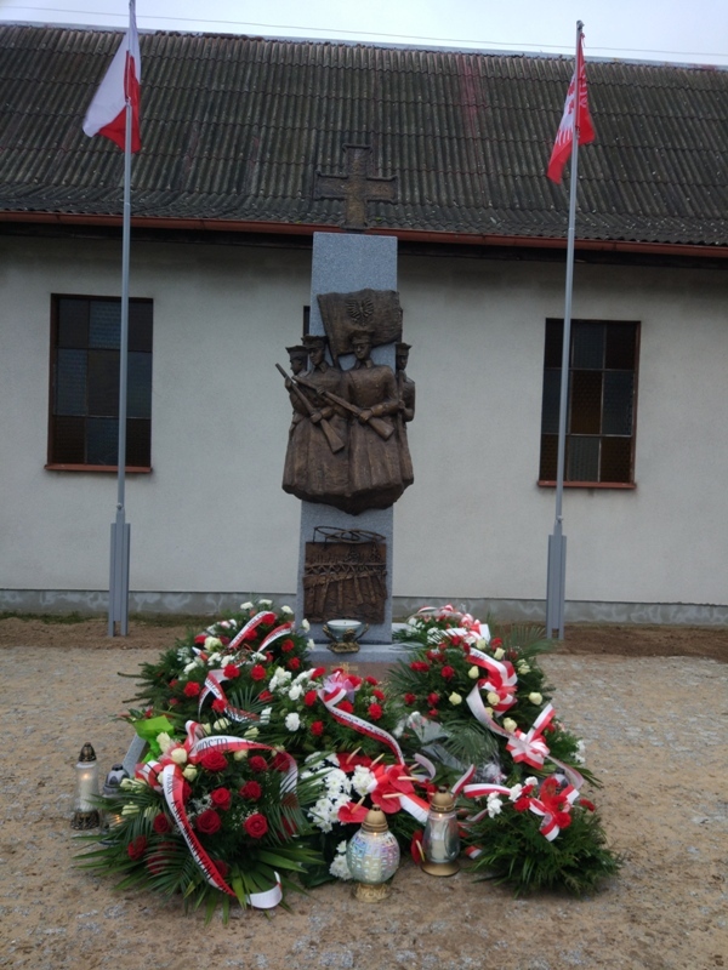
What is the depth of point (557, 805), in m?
2.98
